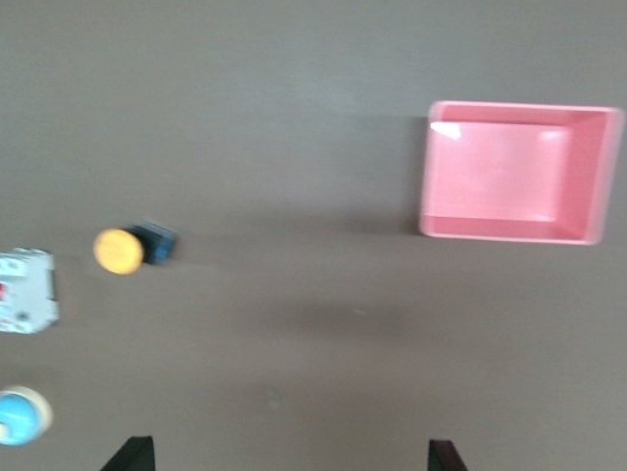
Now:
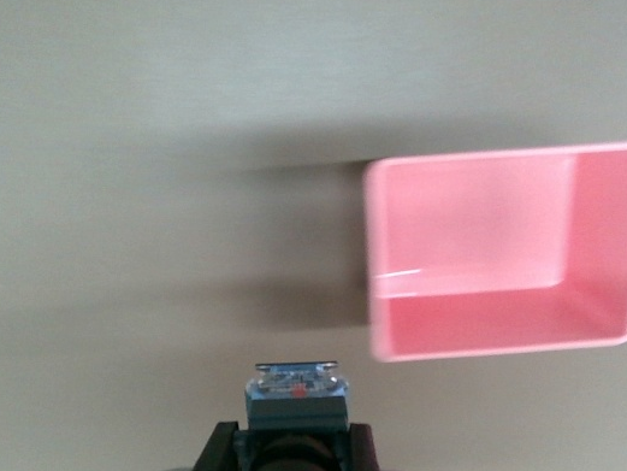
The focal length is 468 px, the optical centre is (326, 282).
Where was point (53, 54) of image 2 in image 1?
[236, 27]
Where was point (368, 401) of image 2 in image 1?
[404, 293]
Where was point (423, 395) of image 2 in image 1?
[444, 293]
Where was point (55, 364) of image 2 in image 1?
[191, 236]
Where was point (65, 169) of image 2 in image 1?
[228, 100]
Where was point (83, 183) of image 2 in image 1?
[237, 111]
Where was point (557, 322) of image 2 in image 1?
[542, 232]
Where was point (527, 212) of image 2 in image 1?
[529, 163]
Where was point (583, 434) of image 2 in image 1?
[561, 341]
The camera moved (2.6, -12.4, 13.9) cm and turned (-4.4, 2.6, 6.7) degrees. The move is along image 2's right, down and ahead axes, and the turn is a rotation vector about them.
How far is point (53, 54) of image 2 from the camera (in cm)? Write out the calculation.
Same point in image 1: (236, 27)
Lens distortion: small
With the camera's turn undone = (236, 27) rotated by (4.4, -2.6, -6.7) degrees = (176, -11)
Parallax in x = 176 - 53 = 123 px
Pixels from centre = 176 - 326 = -150 px
Depth = (focal length * move right - pixels from centre * move ahead) / parallax = (468 * 2.6 - (-150) * 13.9) / 123 = (1216.8 - (-2085)) / 123 = 3301.8 / 123 = 26.8 cm
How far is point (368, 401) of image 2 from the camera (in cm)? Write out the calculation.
Same point in image 1: (404, 293)
Lens distortion: small
With the camera's turn undone = (404, 293) rotated by (4.4, -2.6, -6.7) degrees = (381, 249)
Parallax in y = 249 - 401 = -152 px
Pixels from centre = 249 - 282 = -33 px
Depth = (focal length * move down - pixels from centre * move ahead) / parallax = (468 * (-12.4) - (-33) * 13.9) / (-152) = (-5803.2 - (-458.7)) / (-152) = -5344.5 / (-152) = 35.2 cm
